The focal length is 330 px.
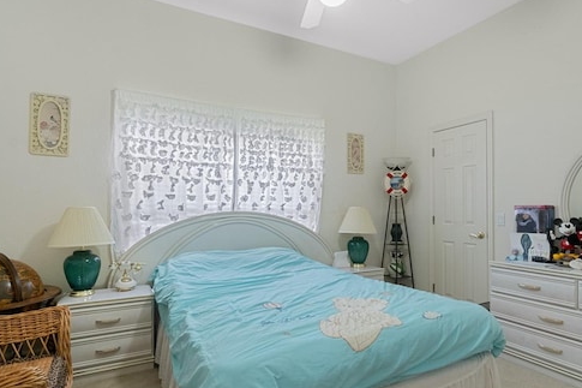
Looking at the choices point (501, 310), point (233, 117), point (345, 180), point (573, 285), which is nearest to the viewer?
point (573, 285)

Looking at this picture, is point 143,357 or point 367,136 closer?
point 143,357

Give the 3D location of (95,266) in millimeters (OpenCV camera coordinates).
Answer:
(-1486, 552, 2517)

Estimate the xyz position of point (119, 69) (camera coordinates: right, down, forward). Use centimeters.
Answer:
(-146, -106, 291)

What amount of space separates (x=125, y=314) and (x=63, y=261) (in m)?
0.74

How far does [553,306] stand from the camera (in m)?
2.38

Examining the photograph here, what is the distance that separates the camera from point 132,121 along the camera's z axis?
2897 mm

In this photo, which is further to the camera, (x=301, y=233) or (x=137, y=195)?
(x=301, y=233)

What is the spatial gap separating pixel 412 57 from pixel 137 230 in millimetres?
3679

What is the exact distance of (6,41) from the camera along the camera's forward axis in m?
2.56

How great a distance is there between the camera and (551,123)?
2827mm

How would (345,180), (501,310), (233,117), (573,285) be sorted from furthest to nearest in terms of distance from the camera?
1. (345,180)
2. (233,117)
3. (501,310)
4. (573,285)

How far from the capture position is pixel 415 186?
4078 millimetres

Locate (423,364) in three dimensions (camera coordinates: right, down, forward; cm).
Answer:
(61, 80, 150)

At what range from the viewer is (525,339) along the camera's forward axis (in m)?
2.54

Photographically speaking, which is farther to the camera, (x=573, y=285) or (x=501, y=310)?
(x=501, y=310)

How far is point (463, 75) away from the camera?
3556 millimetres

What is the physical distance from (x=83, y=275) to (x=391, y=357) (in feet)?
7.40

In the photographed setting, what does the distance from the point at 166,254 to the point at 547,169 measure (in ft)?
11.1

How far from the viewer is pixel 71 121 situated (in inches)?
107

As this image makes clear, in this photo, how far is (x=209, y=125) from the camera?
10.6ft

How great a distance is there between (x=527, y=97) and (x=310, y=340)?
9.80 feet

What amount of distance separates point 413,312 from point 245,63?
284 centimetres
